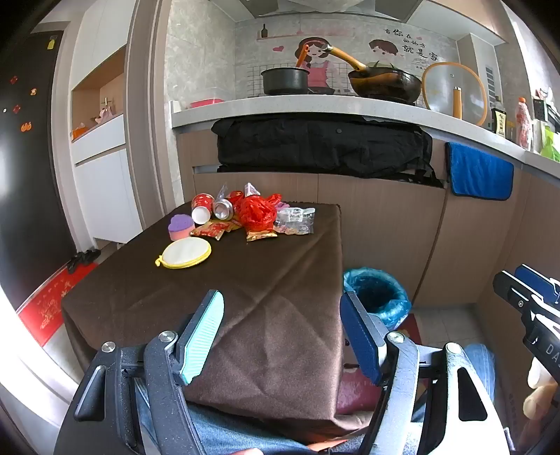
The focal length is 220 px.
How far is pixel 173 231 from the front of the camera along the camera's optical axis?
1.533 ft

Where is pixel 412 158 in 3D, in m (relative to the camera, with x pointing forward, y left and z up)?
(0.527, -0.393, 0.231)

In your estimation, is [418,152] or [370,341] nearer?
[370,341]

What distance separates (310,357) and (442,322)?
963 mm

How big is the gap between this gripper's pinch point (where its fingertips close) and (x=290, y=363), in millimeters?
136

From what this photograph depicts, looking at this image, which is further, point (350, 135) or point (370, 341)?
point (350, 135)

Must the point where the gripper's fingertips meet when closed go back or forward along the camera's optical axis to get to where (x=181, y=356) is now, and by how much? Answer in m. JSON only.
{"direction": "back", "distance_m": 0.065}

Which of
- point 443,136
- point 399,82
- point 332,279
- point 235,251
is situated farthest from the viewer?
point 399,82

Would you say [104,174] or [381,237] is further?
[104,174]

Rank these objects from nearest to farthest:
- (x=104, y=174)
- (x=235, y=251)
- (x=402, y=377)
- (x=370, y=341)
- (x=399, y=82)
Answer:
(x=402, y=377), (x=370, y=341), (x=235, y=251), (x=399, y=82), (x=104, y=174)

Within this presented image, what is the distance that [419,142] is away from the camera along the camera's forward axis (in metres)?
0.50

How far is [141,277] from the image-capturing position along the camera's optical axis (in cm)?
34.4

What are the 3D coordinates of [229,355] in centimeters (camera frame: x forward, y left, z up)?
(21.9, 5.9, -14.0)

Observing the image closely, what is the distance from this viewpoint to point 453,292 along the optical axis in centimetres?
69.6

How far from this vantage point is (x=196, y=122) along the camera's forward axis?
61.8 cm

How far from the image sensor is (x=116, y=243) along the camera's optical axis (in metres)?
1.47

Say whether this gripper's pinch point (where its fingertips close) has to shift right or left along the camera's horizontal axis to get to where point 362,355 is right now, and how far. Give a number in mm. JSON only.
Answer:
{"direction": "right", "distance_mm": 36}

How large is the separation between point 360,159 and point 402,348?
0.60 meters

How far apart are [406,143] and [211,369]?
2.289ft

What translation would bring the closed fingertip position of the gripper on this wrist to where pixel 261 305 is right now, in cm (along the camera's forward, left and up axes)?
(16.5, 2.7, -6.4)

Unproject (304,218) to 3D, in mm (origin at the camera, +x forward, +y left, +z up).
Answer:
(519, -58, 42)

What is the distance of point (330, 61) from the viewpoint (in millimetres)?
865

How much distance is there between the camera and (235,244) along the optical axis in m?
0.45

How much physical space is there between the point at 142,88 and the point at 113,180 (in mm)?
782

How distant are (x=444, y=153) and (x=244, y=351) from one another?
29.01 inches

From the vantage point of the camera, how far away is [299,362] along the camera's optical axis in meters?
0.21

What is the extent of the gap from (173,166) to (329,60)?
977mm
